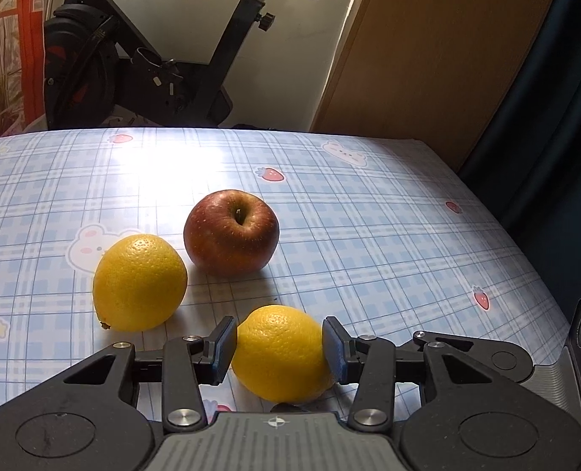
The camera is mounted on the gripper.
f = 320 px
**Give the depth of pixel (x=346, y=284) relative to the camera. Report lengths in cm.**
It's roughly 27 cm from the lens.

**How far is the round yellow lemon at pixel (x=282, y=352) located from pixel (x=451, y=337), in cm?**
Straight line: 12 cm.

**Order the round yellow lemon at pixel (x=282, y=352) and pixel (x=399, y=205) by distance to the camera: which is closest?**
The closer one is the round yellow lemon at pixel (x=282, y=352).

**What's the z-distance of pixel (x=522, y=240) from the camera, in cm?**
Roughly 47 cm.

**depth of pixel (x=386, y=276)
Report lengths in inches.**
The depth is 11 in.

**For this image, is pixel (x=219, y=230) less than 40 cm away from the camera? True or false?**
true

